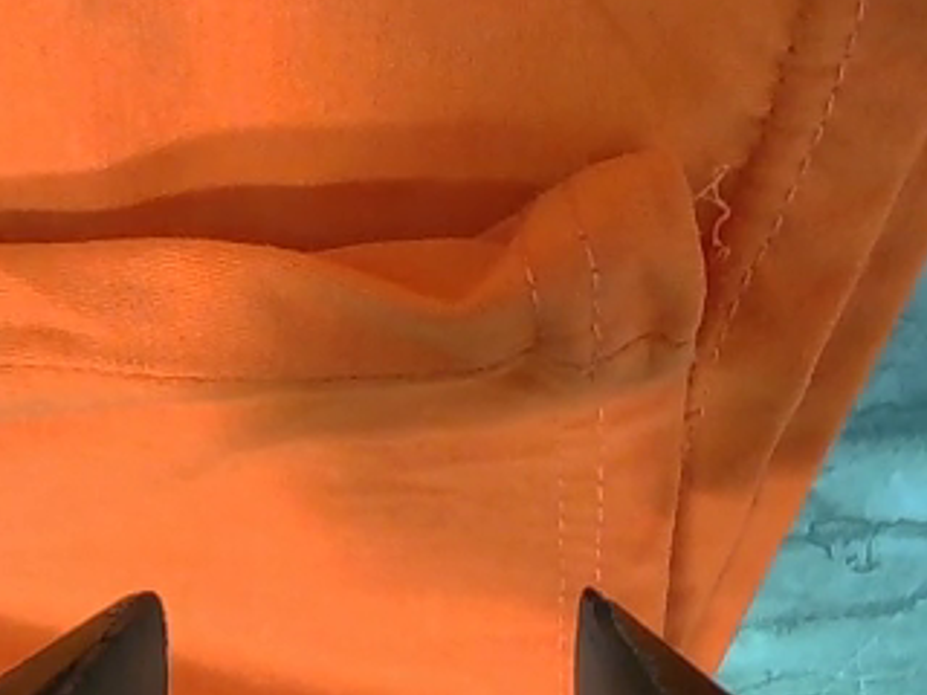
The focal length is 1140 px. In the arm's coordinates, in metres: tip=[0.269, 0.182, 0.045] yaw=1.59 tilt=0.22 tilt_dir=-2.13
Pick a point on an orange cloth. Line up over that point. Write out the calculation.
Orange cloth: at (360, 224)
Where the gripper would land: (405, 476)
Gap right in the picture ≈ -0.006 m
Gap up in the picture ≈ 0.040 m
Picture right, in the arm's axes = (cos(yaw), sin(yaw)) = (cos(1.59), sin(1.59)) = (-0.019, 1.000)
Picture up, in the arm's axes = (-sin(yaw), cos(yaw)) = (-1.000, -0.019)
Move = gap right · picture right + gap up · picture up = -0.006 · (-0.019, 1.000) + 0.040 · (-1.000, -0.019) = (-0.040, -0.007) m
Target = tip + move = (0.269, 0.182) + (-0.040, -0.007) = (0.229, 0.175) m
Distance to move = √((-0.040)² + (-0.007)²) = 0.041 m
Lined up already (within 0.02 m)? 0.041 ≥ 0.02, so no
